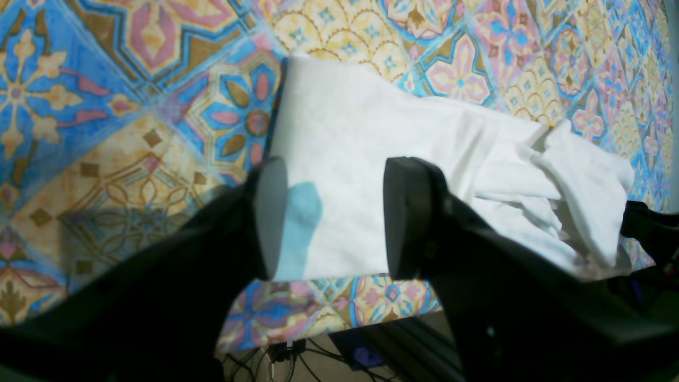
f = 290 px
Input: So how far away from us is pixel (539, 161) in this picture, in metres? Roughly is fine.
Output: Depth: 0.31 metres.
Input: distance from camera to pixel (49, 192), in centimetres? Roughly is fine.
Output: Roughly 15 centimetres from the viewpoint.
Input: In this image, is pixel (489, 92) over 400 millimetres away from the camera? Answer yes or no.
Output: No.
